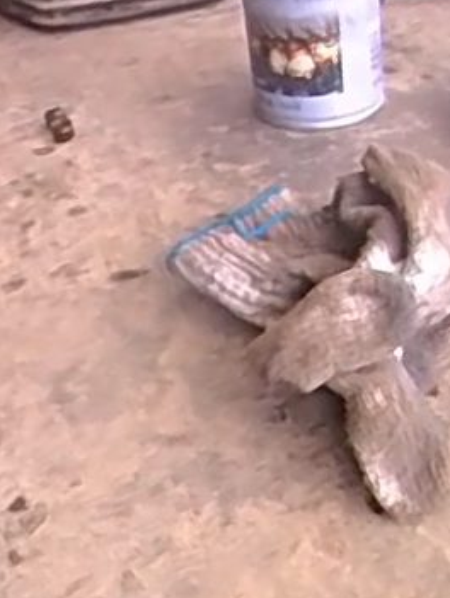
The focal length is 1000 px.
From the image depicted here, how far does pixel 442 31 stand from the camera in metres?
0.60

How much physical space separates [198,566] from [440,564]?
62mm

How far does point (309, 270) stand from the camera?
12.58 inches

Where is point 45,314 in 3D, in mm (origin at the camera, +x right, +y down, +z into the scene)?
(-64, 6, 367)

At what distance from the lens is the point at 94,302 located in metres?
0.37

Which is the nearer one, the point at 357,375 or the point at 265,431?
the point at 357,375

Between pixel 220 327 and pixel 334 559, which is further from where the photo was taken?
pixel 220 327

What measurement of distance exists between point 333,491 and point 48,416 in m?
0.10

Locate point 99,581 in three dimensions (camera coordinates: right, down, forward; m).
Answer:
(-0.031, 0.072, 0.257)

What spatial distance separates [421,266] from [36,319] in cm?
14.6

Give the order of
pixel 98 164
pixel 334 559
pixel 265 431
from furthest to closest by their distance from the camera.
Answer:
pixel 98 164 > pixel 265 431 > pixel 334 559

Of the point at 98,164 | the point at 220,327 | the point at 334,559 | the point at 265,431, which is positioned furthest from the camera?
the point at 98,164

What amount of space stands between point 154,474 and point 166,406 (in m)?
0.03

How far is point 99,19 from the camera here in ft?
2.13

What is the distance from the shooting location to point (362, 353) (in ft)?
0.91

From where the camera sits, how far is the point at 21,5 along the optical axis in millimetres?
668

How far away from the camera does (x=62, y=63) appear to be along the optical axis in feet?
1.96

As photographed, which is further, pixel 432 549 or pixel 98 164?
pixel 98 164

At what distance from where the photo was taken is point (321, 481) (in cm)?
28.1

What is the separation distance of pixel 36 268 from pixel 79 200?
57 millimetres

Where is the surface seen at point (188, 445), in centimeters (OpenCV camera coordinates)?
(-1.1, 4.4, 29.9)

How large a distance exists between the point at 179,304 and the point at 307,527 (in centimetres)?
12.3

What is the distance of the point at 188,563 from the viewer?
0.849ft
